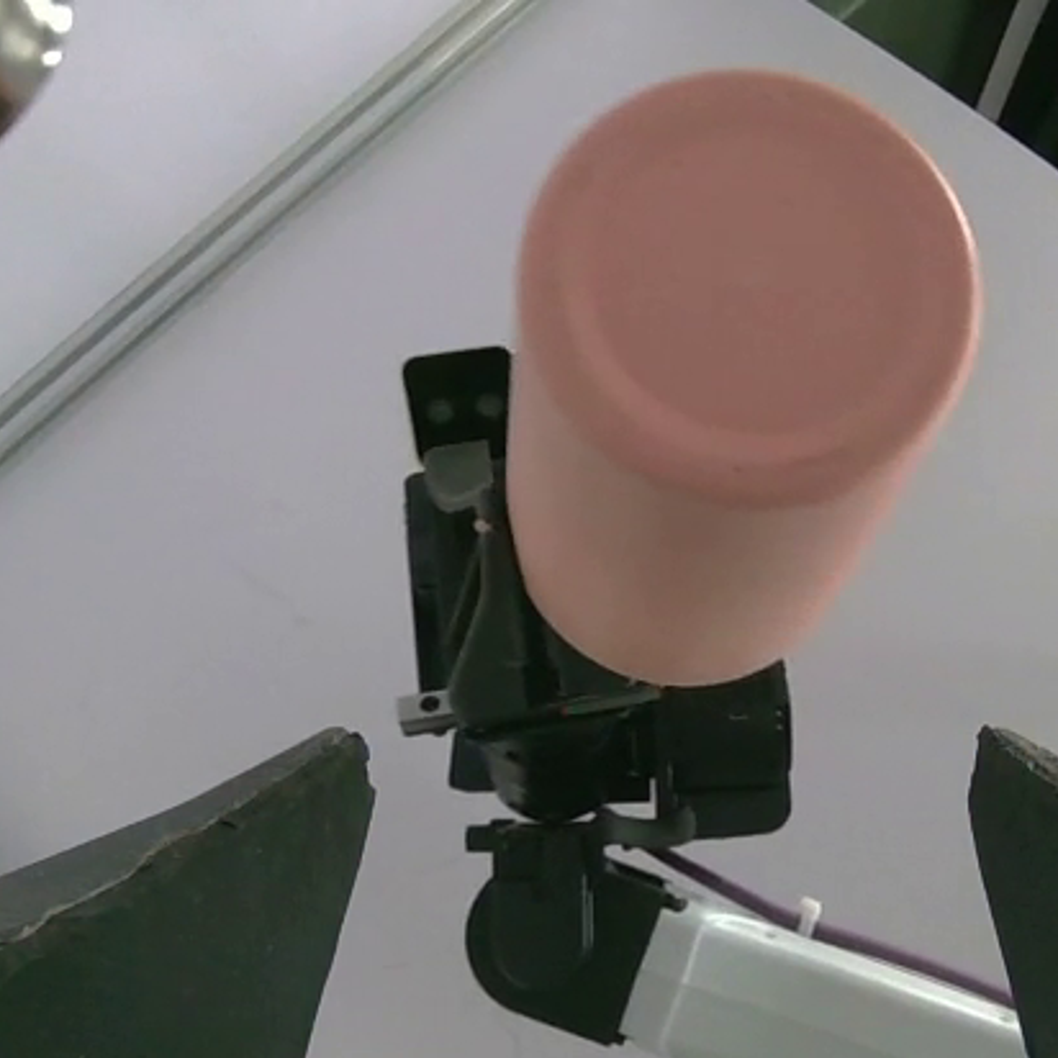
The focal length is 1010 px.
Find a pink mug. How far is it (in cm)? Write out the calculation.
Location: (748, 276)
Endpoints: (521, 257), (900, 485)
Apparent size = √((900 − 521)² + (485 − 257)²) = 442 px
Actual size ≈ 5.8 cm
Distance from the camera = focal length × actual size / apparent size = 1010 × 5.8 / 442 = 13.3 cm
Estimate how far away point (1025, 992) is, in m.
0.124
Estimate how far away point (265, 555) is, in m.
0.754
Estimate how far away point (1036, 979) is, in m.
0.121
